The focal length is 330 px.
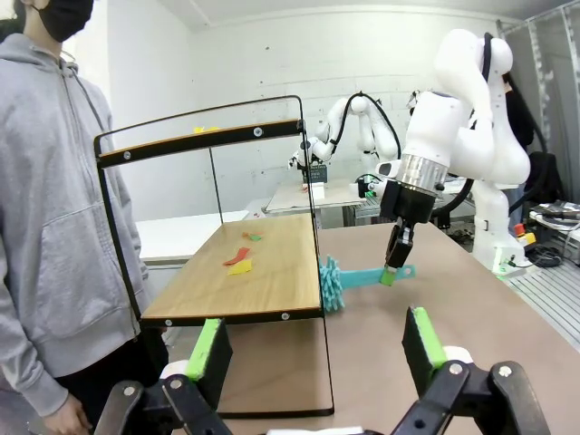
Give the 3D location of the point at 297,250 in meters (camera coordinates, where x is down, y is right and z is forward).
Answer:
(0.041, 0.011, 0.486)

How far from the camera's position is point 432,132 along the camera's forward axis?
0.49 metres

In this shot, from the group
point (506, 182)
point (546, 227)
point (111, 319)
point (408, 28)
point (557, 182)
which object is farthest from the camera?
point (408, 28)

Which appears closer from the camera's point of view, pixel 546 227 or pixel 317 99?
pixel 546 227

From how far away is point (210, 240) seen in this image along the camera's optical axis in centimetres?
58.0

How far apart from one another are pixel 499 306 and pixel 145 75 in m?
2.56

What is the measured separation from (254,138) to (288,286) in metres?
0.17

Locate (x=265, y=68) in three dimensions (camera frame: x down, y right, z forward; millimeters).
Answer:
(-1662, -263, 3278)

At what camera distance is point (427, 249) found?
0.83m

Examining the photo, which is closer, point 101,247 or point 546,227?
point 101,247

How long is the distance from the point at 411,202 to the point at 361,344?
24.6 centimetres

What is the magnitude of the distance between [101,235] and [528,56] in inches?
163.05

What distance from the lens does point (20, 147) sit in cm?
36.0

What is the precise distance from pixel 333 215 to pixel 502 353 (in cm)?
250.8

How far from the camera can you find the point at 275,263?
0.44m

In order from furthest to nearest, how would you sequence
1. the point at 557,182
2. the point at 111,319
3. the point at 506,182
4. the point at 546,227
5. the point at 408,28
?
the point at 408,28 → the point at 557,182 → the point at 546,227 → the point at 506,182 → the point at 111,319

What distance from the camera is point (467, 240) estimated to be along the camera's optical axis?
291.8 centimetres

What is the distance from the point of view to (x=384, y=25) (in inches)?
123.03

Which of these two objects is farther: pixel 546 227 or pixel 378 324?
pixel 546 227

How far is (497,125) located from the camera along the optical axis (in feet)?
2.52

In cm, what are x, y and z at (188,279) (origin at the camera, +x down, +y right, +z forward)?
(7.6, -13.6, 42.1)

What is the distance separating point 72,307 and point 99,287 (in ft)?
0.22

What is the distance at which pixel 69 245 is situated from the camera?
46.3 cm
